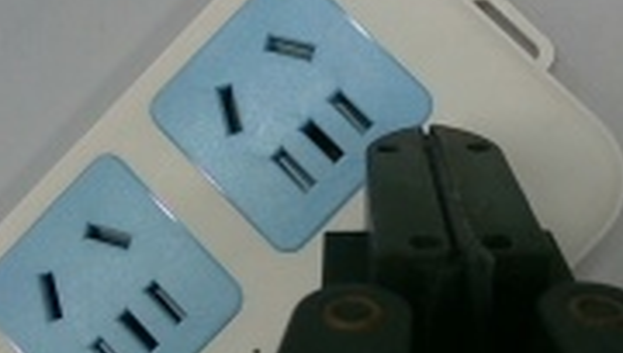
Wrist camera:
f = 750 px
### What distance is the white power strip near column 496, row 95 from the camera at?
About 11.4 cm.

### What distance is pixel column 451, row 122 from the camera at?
About 11.6 cm.

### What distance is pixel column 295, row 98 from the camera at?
About 12.0 cm.

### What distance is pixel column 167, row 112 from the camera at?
About 12.4 cm.

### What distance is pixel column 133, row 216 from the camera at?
About 12.4 cm.

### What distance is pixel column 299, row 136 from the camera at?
About 12.0 cm.

